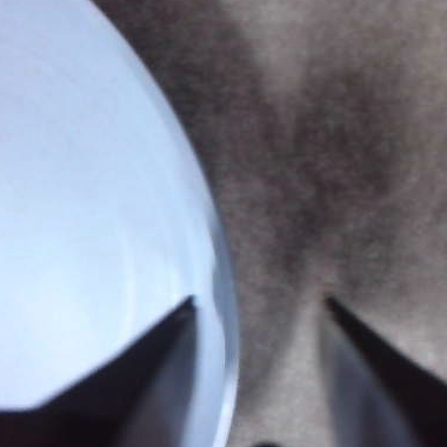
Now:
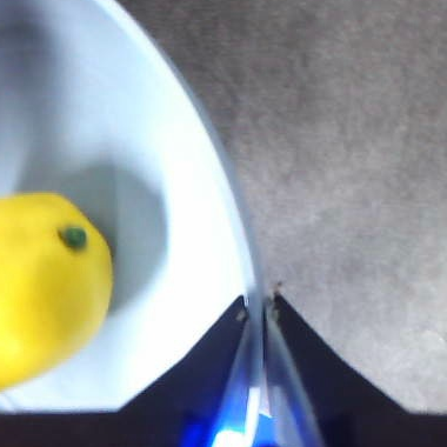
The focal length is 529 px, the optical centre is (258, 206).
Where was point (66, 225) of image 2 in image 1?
out of view
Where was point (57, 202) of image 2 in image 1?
out of view
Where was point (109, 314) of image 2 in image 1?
out of view
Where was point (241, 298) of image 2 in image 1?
on the gripper
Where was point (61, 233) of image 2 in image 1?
out of view
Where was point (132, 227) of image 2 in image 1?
out of view
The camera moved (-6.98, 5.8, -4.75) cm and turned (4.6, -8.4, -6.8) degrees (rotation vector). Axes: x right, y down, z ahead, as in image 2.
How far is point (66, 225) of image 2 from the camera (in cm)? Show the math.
Same point in image 1: out of view, so can't triangulate
Depth by eye ≈ 16.8 cm
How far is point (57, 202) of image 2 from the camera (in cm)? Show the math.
Same point in image 1: out of view, so can't triangulate
Depth by eye ≈ 17.3 cm
